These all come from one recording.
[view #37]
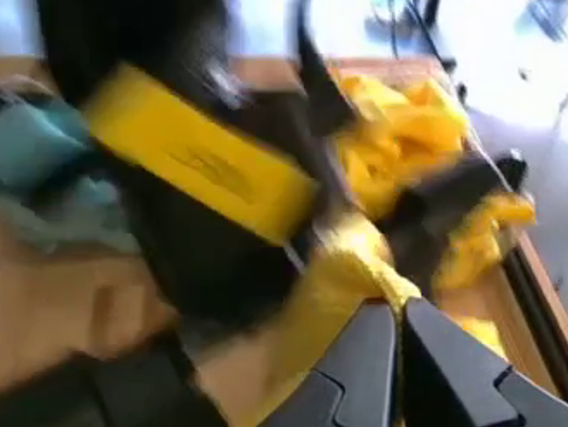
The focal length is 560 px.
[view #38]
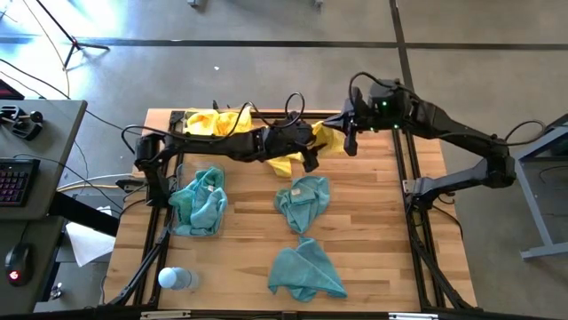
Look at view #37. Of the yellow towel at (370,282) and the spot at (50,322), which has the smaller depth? The yellow towel at (370,282).
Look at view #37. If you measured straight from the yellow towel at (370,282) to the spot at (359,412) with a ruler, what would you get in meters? 0.042 m.
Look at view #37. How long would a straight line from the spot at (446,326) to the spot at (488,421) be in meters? 0.030 m.
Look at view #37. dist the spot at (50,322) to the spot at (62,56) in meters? 0.399 m.
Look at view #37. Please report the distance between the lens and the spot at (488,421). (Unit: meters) 0.059 m.
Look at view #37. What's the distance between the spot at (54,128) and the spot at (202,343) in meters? 0.389 m.
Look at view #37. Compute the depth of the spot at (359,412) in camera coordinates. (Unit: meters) 0.062 m.
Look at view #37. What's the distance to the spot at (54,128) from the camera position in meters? 0.516 m.
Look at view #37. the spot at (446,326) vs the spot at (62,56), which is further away The spot at (62,56).
